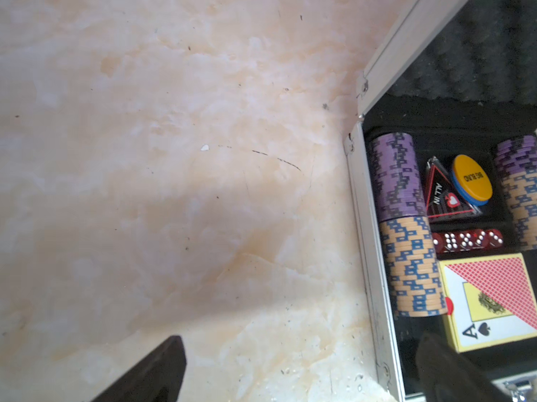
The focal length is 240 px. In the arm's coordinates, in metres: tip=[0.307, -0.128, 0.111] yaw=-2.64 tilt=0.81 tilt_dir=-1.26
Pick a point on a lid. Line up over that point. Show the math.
Lid: at (523, 60)
Where the gripper would land: (272, 324)
Error right in the picture: about 0.164 m
Error up in the picture: about 0.168 m
Picture right, in the arm's axes = (cos(yaw), sin(yaw)) = (cos(-2.64), sin(-2.64)) = (-0.877, -0.481)
Picture up, in the arm's axes = (-sin(yaw), cos(yaw)) = (0.481, -0.877)
Move = error right * picture right + error up * picture up = 0.164 * (-0.877, -0.481) + 0.168 * (0.481, -0.877) = (-0.063, -0.226) m
Goal = tip + move = (0.307, -0.128) + (-0.063, -0.226) = (0.244, -0.354) m
Length of the move = sqrt((-0.063)^2 + (-0.226)^2) = 0.235 m
Already lined up (within 0.02 m)? 0.235 >= 0.02, so no
